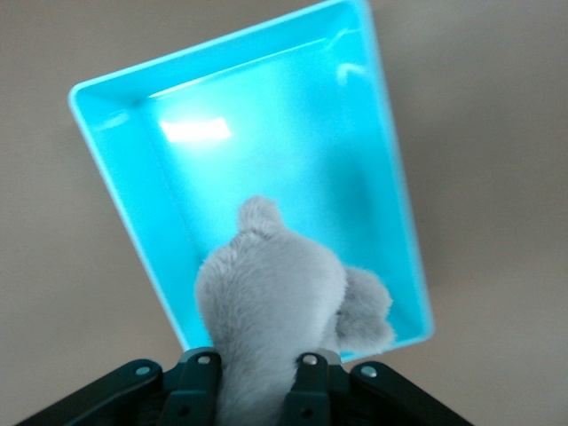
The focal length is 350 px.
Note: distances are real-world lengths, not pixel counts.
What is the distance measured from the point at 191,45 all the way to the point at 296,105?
0.12m

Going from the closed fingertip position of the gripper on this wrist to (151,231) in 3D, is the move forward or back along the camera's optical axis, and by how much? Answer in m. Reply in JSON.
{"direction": "forward", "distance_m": 0.175}

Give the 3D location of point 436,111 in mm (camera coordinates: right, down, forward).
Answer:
(167, -118, 384)

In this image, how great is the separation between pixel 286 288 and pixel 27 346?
18.81 inches

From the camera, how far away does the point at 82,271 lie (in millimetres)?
421

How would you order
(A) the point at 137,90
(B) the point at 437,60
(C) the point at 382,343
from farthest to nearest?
(B) the point at 437,60 > (A) the point at 137,90 > (C) the point at 382,343

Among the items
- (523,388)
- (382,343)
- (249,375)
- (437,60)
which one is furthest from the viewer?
(523,388)

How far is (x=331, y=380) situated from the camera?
0.361ft

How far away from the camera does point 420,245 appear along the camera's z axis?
0.43 meters

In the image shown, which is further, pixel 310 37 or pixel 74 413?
pixel 310 37

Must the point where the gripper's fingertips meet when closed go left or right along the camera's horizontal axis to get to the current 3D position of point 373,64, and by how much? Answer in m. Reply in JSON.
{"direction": "right", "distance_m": 0.080}

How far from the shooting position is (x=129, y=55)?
353 millimetres

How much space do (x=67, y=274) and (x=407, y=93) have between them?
1.497 feet

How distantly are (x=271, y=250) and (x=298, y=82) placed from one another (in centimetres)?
27.1

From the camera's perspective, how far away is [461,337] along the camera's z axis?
477 mm

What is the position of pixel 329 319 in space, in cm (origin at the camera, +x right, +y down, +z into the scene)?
(2.0, 4.8, 16.1)

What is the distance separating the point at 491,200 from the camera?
41.7 centimetres

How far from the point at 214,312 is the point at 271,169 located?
271 mm

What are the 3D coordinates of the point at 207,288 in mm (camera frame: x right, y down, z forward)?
(-34, 30, 145)

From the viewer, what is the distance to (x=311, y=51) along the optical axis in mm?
361

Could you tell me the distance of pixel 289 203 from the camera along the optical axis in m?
0.41

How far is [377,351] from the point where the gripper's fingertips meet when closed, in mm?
58

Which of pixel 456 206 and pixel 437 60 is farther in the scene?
pixel 456 206

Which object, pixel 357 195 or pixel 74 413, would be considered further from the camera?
pixel 357 195

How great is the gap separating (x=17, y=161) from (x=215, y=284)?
368 mm

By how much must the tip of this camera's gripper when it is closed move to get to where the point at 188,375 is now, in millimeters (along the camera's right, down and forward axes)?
(-21, -11, -54)

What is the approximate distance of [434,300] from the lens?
456 mm
